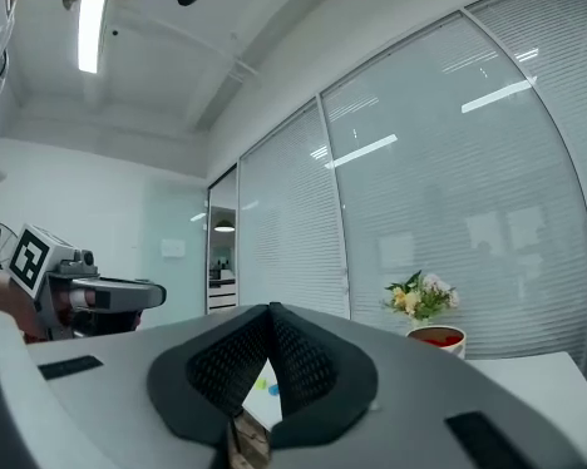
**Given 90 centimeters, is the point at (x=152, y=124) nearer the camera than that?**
nope

